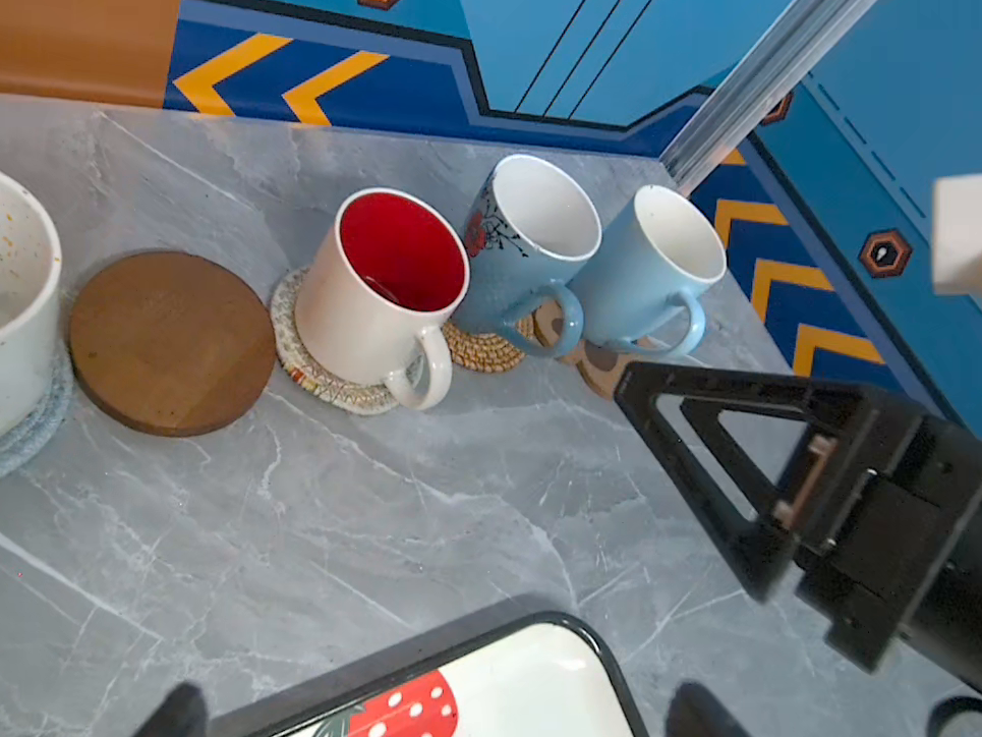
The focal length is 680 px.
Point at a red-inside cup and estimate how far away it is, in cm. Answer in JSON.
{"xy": [399, 242], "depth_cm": 43.3}
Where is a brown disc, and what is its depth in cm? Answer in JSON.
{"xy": [169, 319], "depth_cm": 38.8}
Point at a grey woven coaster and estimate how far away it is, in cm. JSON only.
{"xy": [365, 400], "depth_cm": 42.7}
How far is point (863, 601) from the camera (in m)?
0.185
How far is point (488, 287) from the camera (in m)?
0.446
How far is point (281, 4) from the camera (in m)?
0.480
